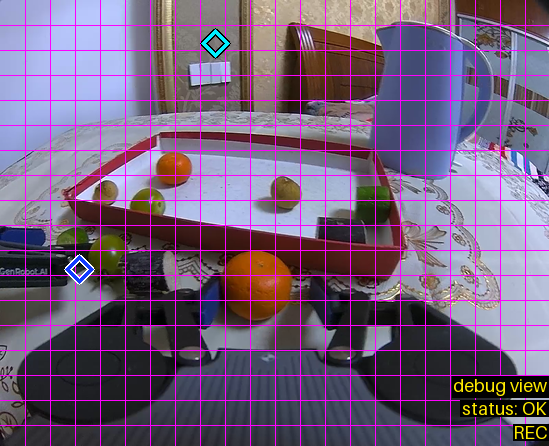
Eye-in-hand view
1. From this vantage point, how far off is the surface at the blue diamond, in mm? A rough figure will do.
174
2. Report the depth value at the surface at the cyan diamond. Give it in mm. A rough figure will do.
836
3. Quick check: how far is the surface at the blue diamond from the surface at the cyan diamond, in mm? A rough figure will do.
995
